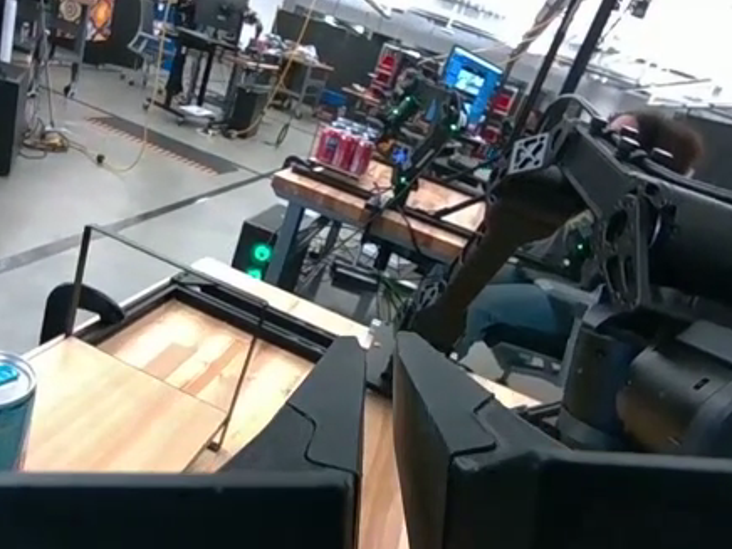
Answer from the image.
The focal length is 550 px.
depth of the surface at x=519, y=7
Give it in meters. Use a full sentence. The surface at x=519, y=7 has a depth from the camera of 4.93 meters.
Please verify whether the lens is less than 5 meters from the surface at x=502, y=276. Yes
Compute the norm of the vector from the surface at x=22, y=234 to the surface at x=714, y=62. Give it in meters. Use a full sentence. The surface at x=22, y=234 and the surface at x=714, y=62 are 5.27 meters apart.
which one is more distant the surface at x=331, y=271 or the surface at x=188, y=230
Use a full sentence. As for the surface at x=331, y=271 and the surface at x=188, y=230, the farther away is the surface at x=188, y=230.
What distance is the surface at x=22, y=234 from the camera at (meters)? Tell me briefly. The camera depth at the surface at x=22, y=234 is 2.70 meters.
